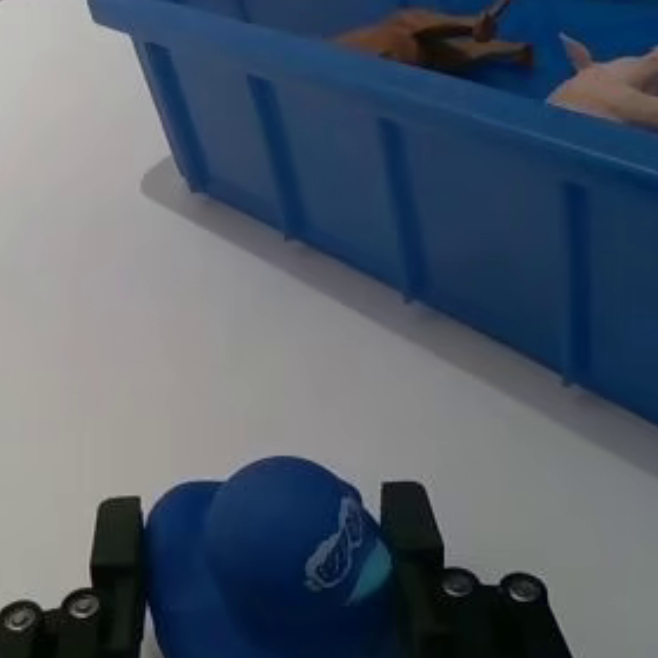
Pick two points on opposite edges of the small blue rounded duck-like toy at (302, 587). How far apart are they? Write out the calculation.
Physical size ≈ 4.1 cm
Edges: (152, 609), (391, 574)
Size in pixels = √((391 − 152)² + (609 − 574)²) = 242 px
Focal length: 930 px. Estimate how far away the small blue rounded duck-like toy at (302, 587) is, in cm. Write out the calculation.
Depth = focal length × physical size ÷ size in pixels = 930 × 4.1 ÷ 242 = 15.8 cm
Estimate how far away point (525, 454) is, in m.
0.20
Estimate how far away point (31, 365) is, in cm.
26.4
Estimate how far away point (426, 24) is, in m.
0.31
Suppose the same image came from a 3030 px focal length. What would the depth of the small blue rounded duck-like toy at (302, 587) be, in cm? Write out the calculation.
Depth = focal length × physical size ÷ size in pixels = 3030 × 4.1 ÷ 242 = 51.3 cm
